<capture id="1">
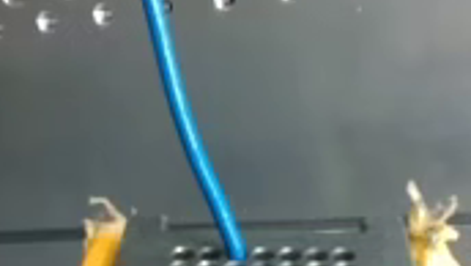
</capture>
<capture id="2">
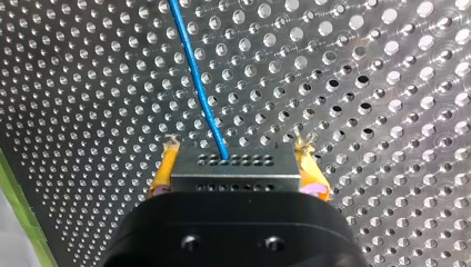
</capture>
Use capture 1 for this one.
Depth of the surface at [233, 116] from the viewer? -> ~24.8 centimeters
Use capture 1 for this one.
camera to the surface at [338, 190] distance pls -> ~24.2 centimeters
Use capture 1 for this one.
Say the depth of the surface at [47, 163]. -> ~27.4 centimeters
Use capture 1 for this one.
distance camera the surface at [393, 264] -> ~10.9 centimeters
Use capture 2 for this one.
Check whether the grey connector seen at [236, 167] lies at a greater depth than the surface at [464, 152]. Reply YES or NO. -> NO
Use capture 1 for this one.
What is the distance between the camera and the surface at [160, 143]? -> ~25.9 centimeters
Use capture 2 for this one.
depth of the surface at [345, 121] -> ~25.1 centimeters
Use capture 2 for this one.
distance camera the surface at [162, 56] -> ~28.5 centimeters
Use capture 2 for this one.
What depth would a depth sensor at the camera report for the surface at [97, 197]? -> ~40.7 centimeters
